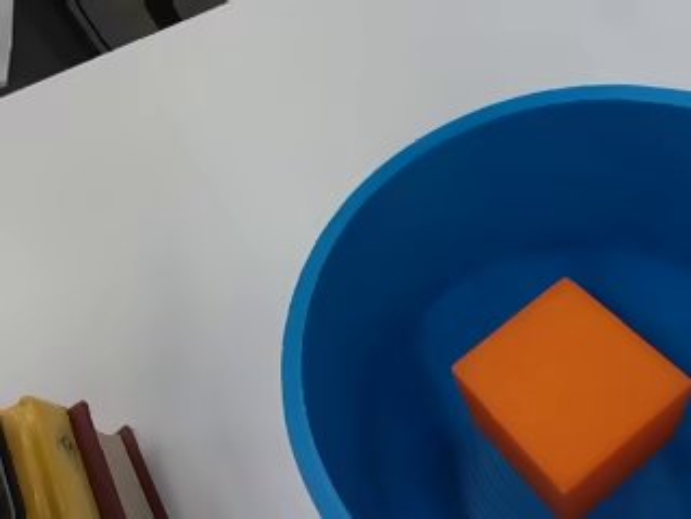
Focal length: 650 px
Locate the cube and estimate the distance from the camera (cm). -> (571, 390), 21.2 centimeters
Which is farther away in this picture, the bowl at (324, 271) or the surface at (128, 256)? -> the surface at (128, 256)
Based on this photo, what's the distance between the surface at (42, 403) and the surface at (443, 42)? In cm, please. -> 28.9 centimeters
